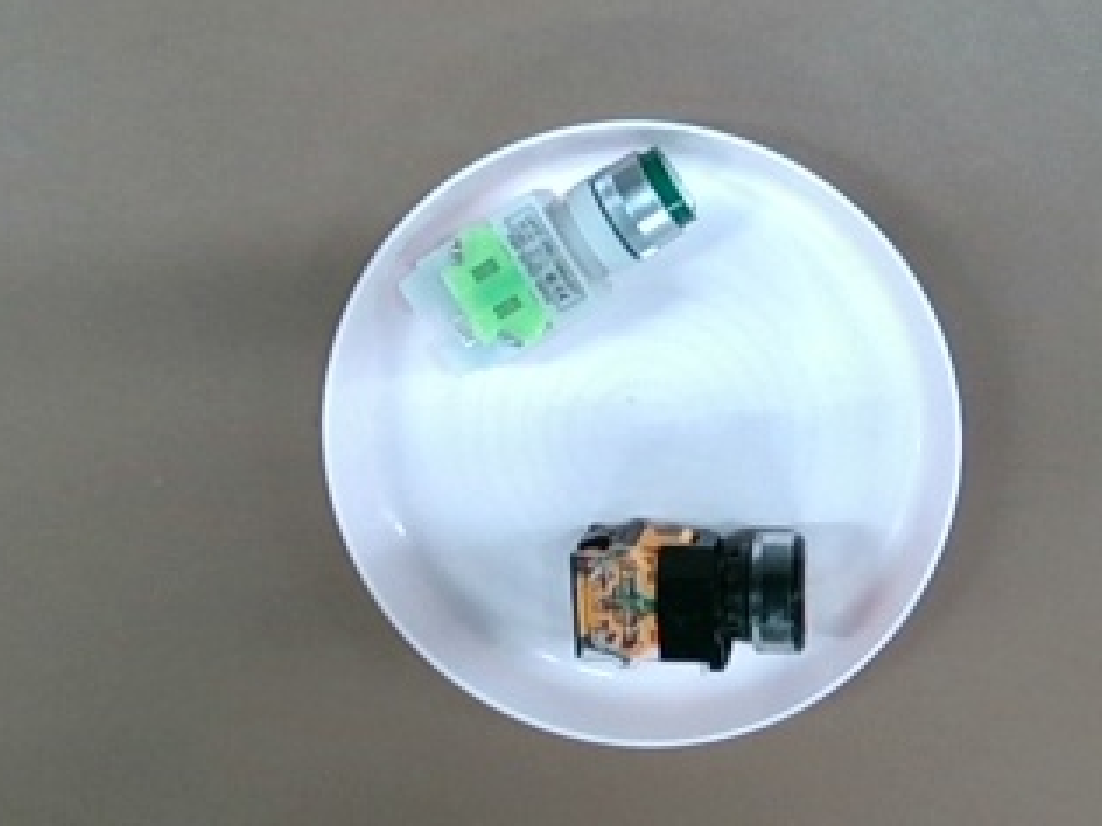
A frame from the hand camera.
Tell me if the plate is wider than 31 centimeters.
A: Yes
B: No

B

